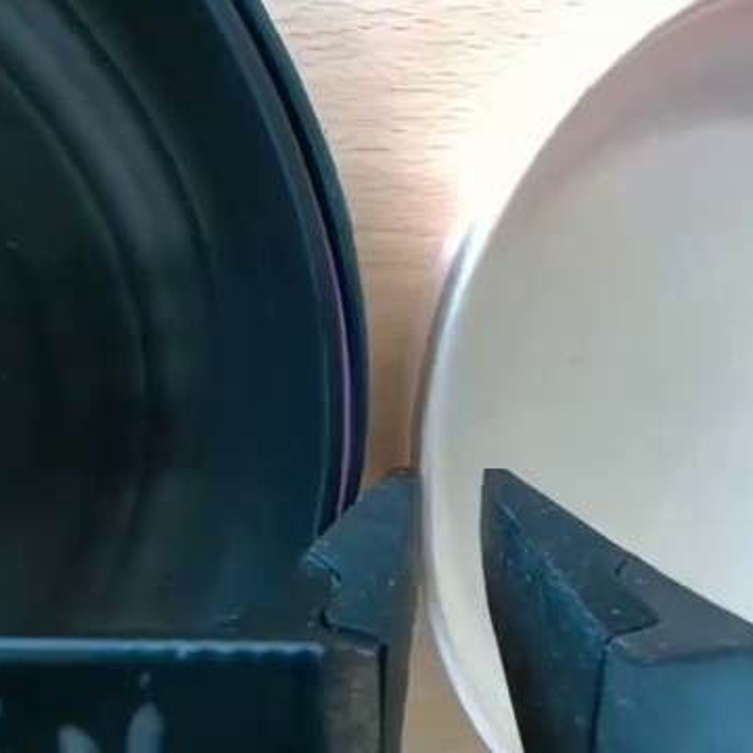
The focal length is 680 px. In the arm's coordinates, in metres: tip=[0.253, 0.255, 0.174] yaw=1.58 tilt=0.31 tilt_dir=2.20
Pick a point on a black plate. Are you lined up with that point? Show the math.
Black plate: at (36, 388)
Spot straight below the gripper: (404, 447)
Offset right in the image ≈ -0.068 m
Offset up in the image ≈ 0.018 m
Image right, in the arm's axes = (cos(yaw), sin(yaw)) = (cos(1.58), sin(1.58)) = (-0.009, 1.000)
Image up, in the arm's axes = (-sin(yaw), cos(yaw)) = (-1.000, -0.009)
Move = offset right × image right + offset up × image up = -0.068 × (-0.009, 1.000) + 0.018 × (-1.000, -0.009) = (-0.017, -0.068) m
Goal = tip + move = (0.253, 0.255) + (-0.017, -0.068) = (0.236, 0.187) m
Length of the move = √((-0.017)² + (-0.068)²) = 0.070 m
Lined up (within 0.02 m)? 0.070 ≥ 0.02, so no
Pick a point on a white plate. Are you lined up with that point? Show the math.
White plate: at (747, 354)
Spot straight below the gripper: (404, 447)
Offset right in the image ≈ 0.079 m
Offset up in the image ≈ 0.018 m
Image right, in the arm's axes = (cos(yaw), sin(yaw)) = (cos(1.58), sin(1.58)) = (-0.009, 1.000)
Image up, in the arm's axes = (-sin(yaw), cos(yaw)) = (-1.000, -0.009)
Move = offset right × image right + offset up × image up = 0.079 × (-0.009, 1.000) + 0.018 × (-1.000, -0.009) = (-0.019, 0.079) m
Goal = tip + move = (0.253, 0.255) + (-0.019, 0.079) = (0.234, 0.334) m
Length of the move = √((-0.019)² + 0.079²) = 0.081 m
Lined up (within 0.02 m)? 0.081 ≥ 0.02, so no
